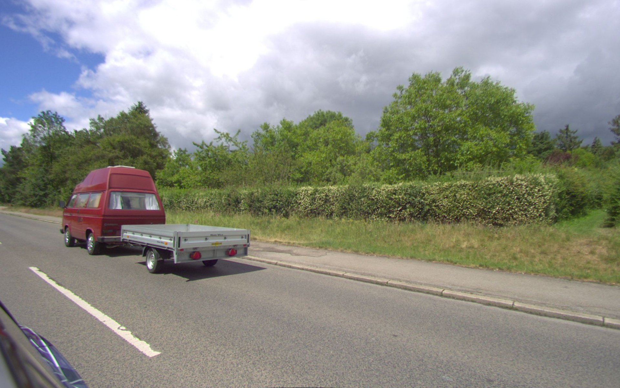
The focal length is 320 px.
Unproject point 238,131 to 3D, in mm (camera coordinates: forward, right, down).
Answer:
(26044, -5420, -4808)

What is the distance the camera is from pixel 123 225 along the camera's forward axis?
7818mm

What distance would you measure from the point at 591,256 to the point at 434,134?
36.9ft

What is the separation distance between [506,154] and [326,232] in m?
12.0

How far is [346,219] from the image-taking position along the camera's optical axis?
13543mm

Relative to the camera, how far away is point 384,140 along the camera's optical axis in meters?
21.3

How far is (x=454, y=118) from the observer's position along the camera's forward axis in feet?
50.4

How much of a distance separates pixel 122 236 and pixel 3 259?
327 cm

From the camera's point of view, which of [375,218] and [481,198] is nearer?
[481,198]

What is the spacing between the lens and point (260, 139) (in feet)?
91.7

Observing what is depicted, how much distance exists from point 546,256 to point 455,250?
2.19m

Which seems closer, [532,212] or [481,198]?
[532,212]

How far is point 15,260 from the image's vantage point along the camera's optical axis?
8.10 meters

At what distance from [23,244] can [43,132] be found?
46963mm

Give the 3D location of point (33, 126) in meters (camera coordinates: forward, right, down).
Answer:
(47.50, -40.04, -9.50)

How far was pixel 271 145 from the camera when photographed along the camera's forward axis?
27.6m

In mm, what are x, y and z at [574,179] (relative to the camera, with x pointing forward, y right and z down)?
(12610, 10529, -498)

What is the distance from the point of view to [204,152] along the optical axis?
78.6 ft

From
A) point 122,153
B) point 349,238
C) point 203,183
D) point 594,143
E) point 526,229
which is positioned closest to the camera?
point 526,229

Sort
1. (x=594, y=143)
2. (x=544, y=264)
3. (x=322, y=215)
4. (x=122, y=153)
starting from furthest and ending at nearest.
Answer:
(x=594, y=143), (x=122, y=153), (x=322, y=215), (x=544, y=264)

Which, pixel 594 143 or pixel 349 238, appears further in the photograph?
pixel 594 143

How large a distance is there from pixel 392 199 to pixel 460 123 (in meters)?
7.13

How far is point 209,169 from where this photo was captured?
947 inches
